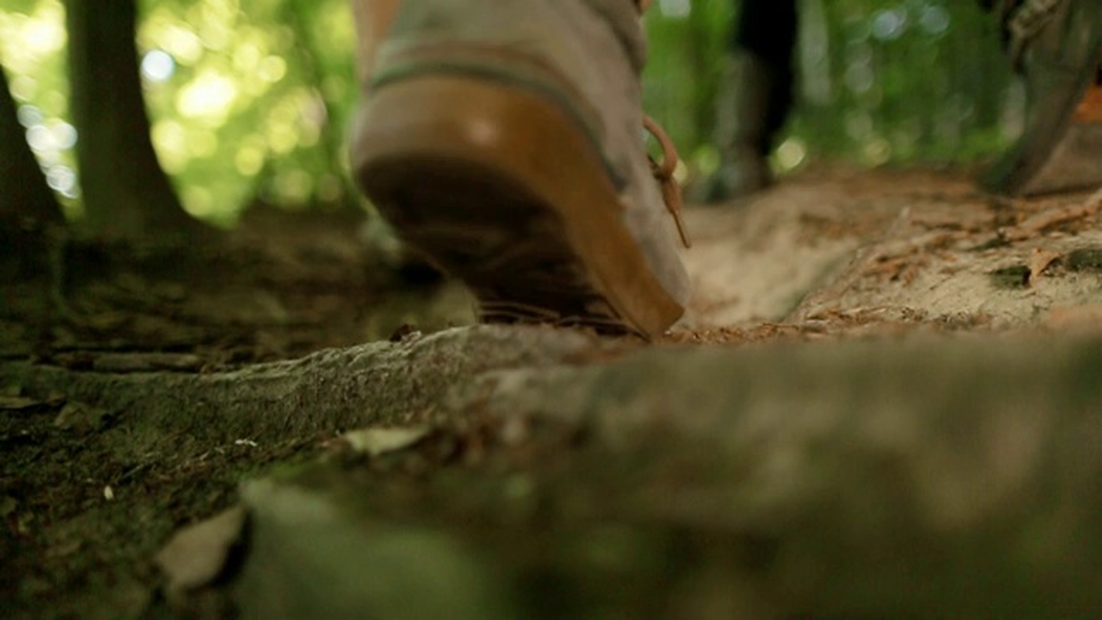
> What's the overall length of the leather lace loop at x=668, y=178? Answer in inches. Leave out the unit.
2.8
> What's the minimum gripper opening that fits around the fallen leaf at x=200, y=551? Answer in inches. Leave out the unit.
0.9
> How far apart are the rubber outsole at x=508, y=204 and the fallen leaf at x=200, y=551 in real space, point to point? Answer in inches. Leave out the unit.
6.9
